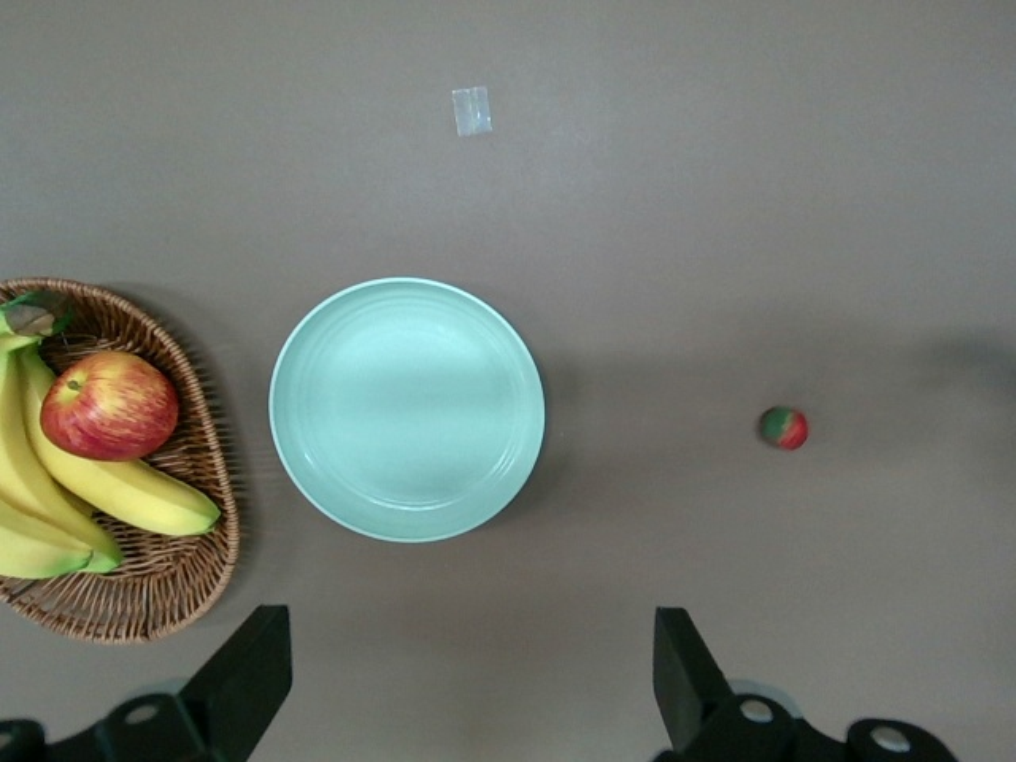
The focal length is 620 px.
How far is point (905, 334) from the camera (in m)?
0.458
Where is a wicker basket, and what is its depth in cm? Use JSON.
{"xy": [167, 580], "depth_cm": 48.3}
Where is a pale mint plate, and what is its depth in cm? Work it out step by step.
Location: (407, 392)
Edges: (270, 410), (543, 410)
Size in pixels = 543 - 270 = 273 px
Physical size ≈ 19.7 cm
Depth = focal length × physical size / size in pixels = 620 × 19.7 / 273 = 44.7 cm
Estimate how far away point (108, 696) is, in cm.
52.3
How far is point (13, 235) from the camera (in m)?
0.438
